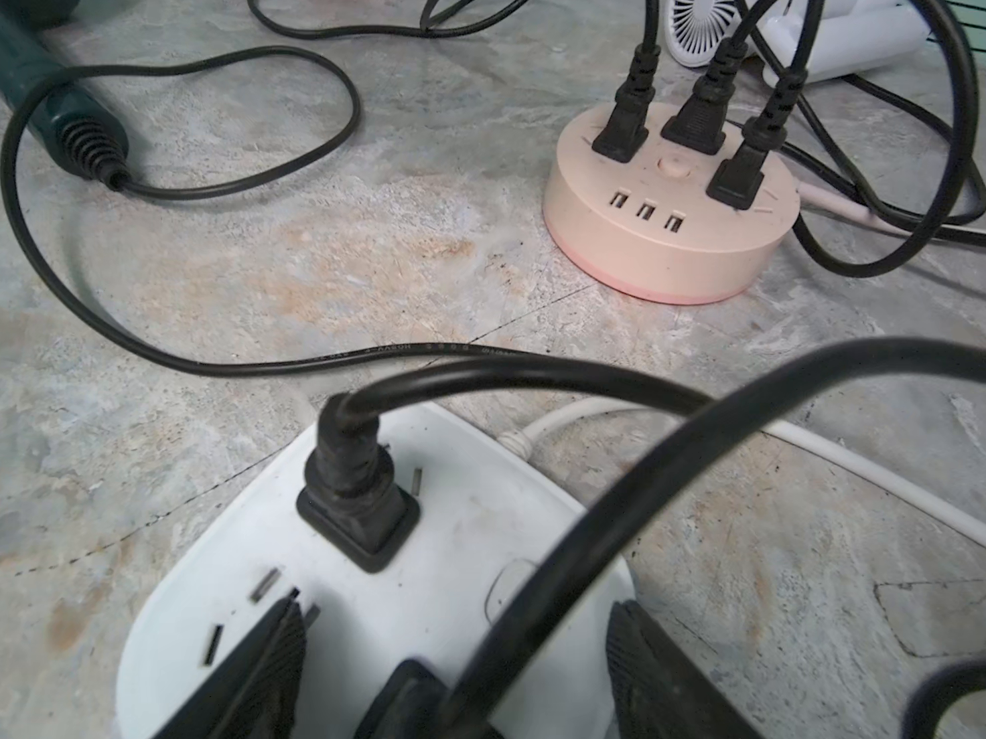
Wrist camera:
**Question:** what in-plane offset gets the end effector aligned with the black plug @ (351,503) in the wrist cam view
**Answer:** Left by 2cm, up by 2cm

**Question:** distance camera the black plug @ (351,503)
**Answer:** 10cm

